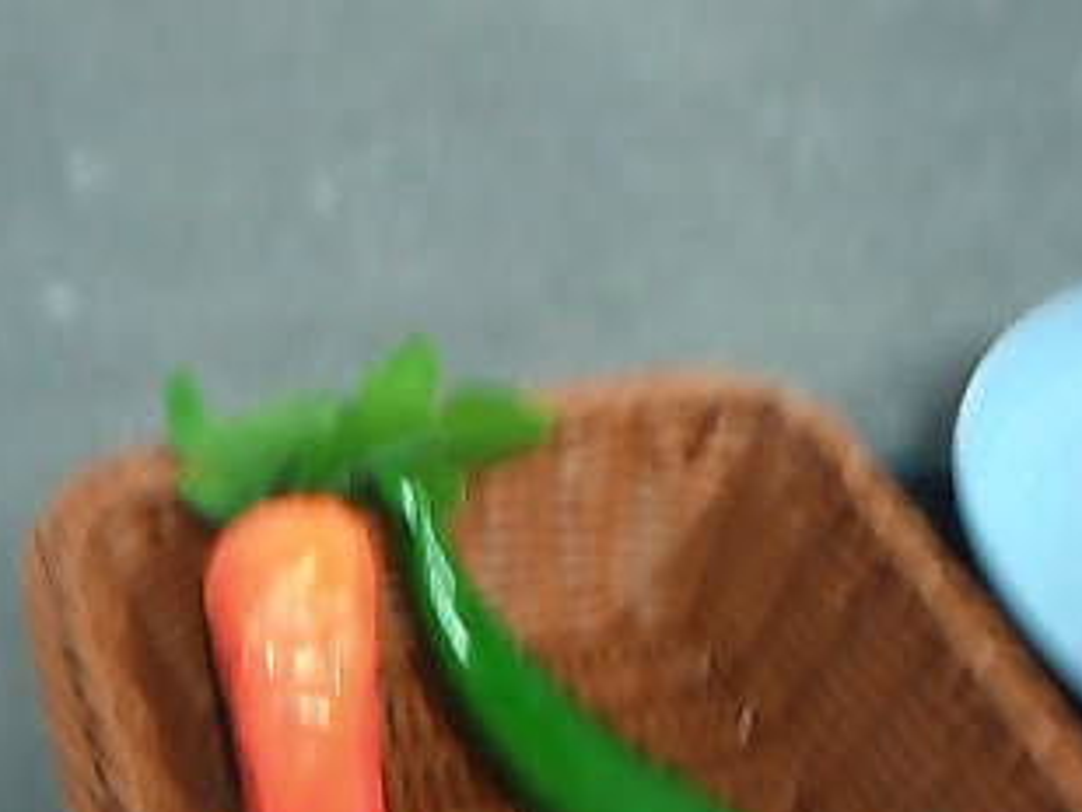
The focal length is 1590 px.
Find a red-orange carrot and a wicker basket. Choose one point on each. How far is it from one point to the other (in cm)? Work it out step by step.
Red-orange carrot: at (288, 589), depth ≈ 32.8 cm
Wicker basket: at (709, 561), depth ≈ 40.4 cm
Gap across the image ≈ 10.1 cm
Depth gap = 40.4 − 32.8 = 7.6 cm
Straight-line distance = √(gap across the image² + depth gap²) = √(10.1² + 7.6²) = 12.6 cm
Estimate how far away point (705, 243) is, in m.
0.56
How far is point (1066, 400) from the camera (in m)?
0.48
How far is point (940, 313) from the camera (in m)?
0.54
